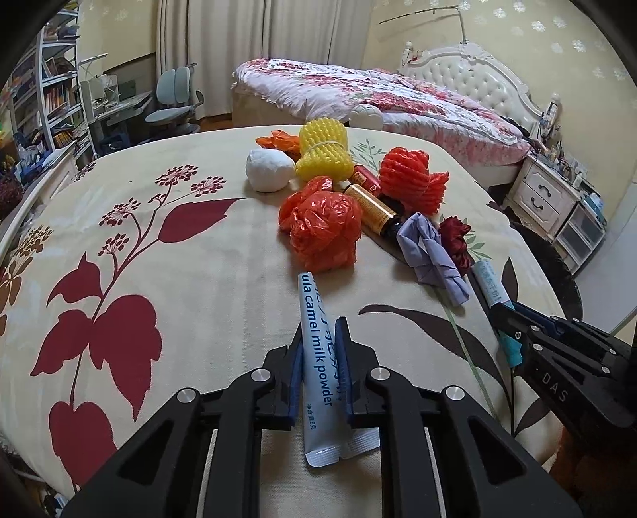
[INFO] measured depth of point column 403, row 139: 0.391 metres.
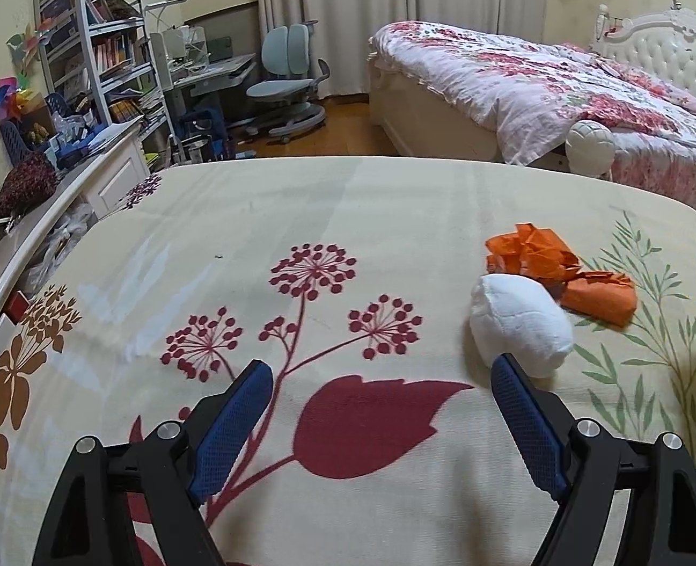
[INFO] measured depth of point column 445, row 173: 0.290 metres.
